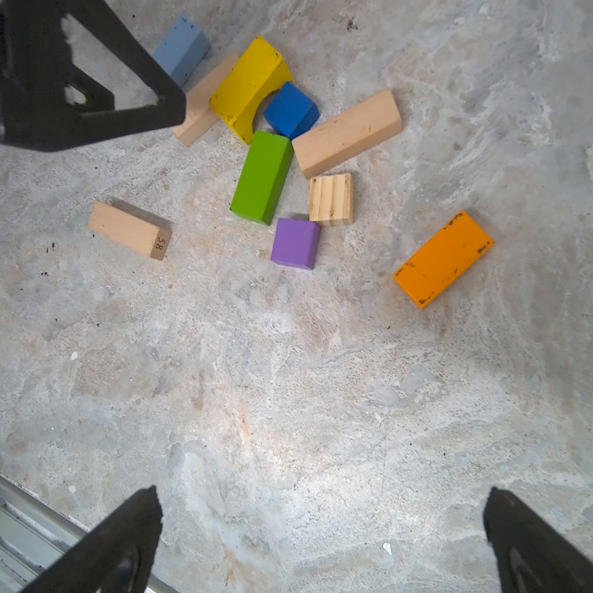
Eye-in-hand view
Determine whether the dark-blue cube at pixel [293, 114] is positioned to the right of the gripper in the frame.

no

Where does the purple wooden cube at pixel [296, 233] sit, left or right, with respect to the gripper?

I'd say left.

How much up-down offset separates the purple wooden cube at pixel [296, 233] from the TCP's approach line in the tool frame?

3.2 centimetres up relative to the gripper axis.

